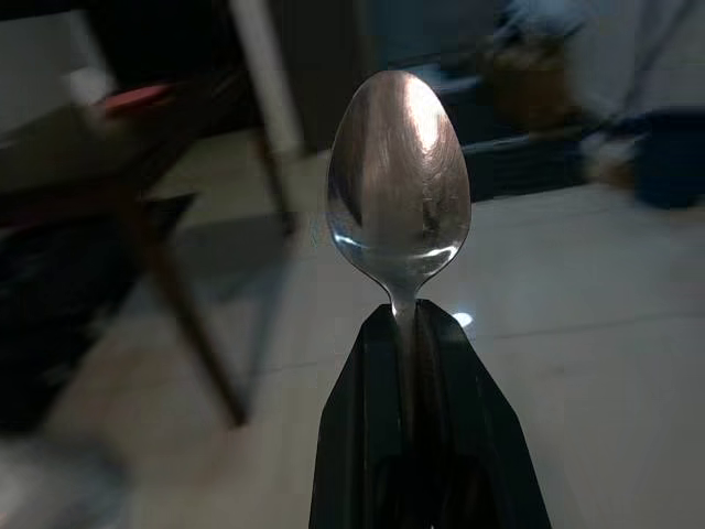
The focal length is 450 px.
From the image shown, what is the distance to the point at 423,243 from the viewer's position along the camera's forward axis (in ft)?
0.378

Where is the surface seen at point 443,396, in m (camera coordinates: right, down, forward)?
(0.015, 0.023, 0.074)

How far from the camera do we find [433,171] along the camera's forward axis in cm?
11.5

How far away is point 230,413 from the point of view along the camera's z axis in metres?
1.067

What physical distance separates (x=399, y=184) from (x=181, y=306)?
89.2cm

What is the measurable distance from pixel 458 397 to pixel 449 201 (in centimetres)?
5.7

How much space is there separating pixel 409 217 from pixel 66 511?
106.3 cm

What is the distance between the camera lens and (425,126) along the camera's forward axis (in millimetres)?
114

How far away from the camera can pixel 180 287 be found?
0.919 meters

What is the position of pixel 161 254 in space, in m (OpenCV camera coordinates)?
(-0.385, -0.011, 0.895)

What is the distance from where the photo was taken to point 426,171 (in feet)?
0.378

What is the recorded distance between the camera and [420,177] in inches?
4.53

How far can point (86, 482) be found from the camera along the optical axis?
925mm

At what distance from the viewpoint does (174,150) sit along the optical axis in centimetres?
95.5

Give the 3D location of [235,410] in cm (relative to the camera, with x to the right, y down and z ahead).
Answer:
(-28.3, 36.2, 106.8)
